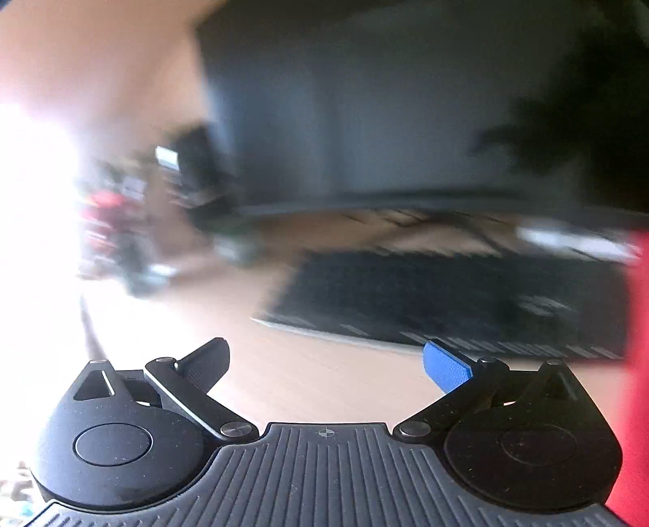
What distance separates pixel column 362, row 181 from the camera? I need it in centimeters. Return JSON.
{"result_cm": 37.4}
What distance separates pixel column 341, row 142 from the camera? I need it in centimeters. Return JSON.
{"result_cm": 36.4}
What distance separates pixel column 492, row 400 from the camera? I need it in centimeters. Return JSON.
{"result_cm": 7.8}
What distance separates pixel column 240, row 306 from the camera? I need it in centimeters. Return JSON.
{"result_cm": 47.1}
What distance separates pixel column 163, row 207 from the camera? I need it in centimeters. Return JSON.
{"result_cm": 71.5}
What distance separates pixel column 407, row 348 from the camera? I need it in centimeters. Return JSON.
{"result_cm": 29.5}
